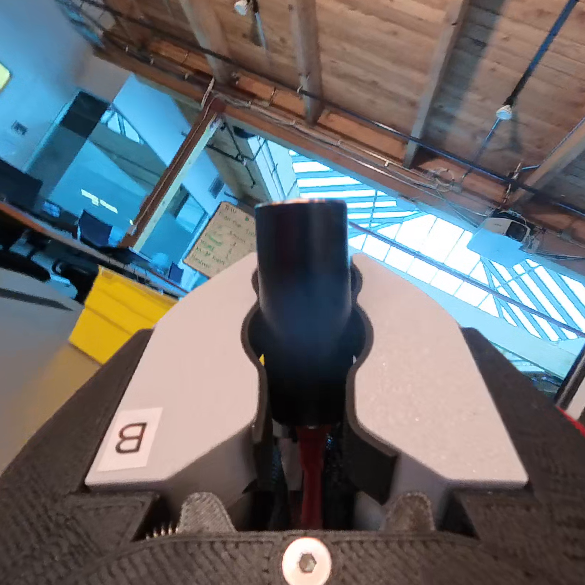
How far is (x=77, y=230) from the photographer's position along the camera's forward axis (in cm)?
269.5

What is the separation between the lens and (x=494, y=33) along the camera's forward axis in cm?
277.8

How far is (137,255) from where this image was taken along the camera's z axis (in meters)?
2.968

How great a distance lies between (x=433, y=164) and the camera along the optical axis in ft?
14.616

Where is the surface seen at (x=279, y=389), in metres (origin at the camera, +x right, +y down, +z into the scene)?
(-0.002, 0.023, 0.097)

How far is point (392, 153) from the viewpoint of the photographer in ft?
15.061

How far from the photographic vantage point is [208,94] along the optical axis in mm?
4965

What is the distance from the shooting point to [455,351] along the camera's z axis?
0.086 m

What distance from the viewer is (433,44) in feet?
10.353

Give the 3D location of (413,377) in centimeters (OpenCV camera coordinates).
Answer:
(2.5, 1.7, 8.0)

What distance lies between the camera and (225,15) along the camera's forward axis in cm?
417.9

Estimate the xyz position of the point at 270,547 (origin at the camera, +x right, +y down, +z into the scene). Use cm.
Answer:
(-0.2, 3.2, 5.2)
